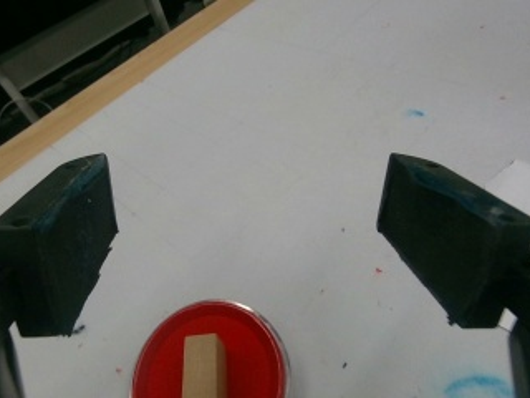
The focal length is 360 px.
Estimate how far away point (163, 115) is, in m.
0.347
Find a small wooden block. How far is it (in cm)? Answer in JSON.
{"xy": [206, 354], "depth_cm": 15.6}
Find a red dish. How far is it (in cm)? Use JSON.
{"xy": [255, 357], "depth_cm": 17.6}
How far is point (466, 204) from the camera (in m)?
0.074
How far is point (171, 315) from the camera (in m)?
0.196
